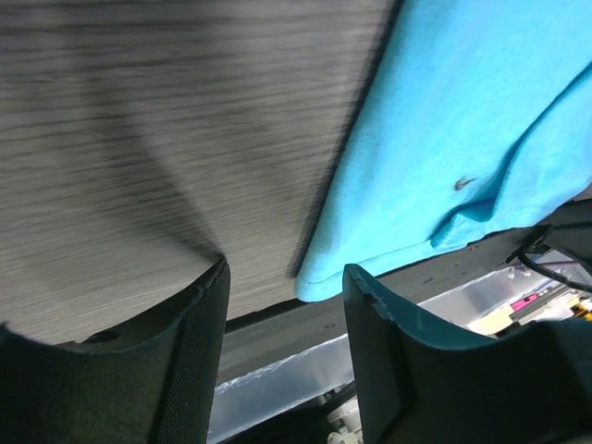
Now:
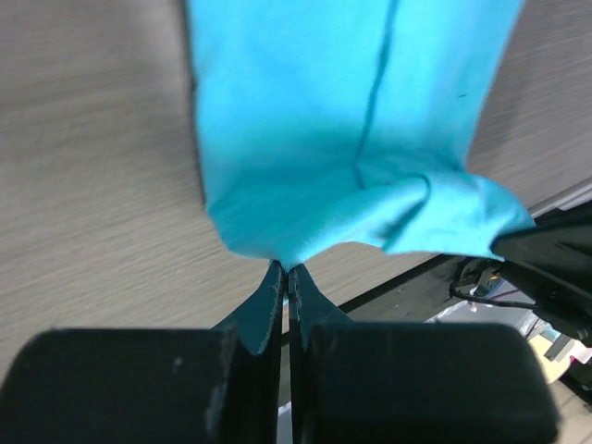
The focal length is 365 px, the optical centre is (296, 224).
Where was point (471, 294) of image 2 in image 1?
[526, 262]
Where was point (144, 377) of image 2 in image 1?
on the gripper
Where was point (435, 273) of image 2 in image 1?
[513, 233]
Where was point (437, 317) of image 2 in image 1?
[476, 280]
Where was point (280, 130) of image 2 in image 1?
out of view
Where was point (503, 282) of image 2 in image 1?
[557, 253]
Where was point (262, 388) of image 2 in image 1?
on the gripper
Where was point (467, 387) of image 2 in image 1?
on the gripper
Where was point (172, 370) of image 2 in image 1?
on the gripper
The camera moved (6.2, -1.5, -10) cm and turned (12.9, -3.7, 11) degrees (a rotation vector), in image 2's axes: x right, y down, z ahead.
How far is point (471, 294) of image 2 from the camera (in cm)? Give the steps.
Match in image 1: (526, 262)
Lens distortion: small
Corrected for the turn = (526, 262) rotated by (-12.9, 3.7, -11) degrees = (581, 300)
Shift in x = 581 - 471 = 110 px
Pixels from centre = 581 - 296 = 285 px
Depth = (focal length × move right - pixels from centre × move ahead) / shift = (365 × 6.2 - 285 × (-10)) / 110 = (2263 - (-2850)) / 110 = 5113 / 110 = 46.5 cm
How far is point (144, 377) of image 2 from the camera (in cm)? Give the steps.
Match in image 1: it moves with the camera, so can't triangulate
Depth by eye ≈ 3.1 cm
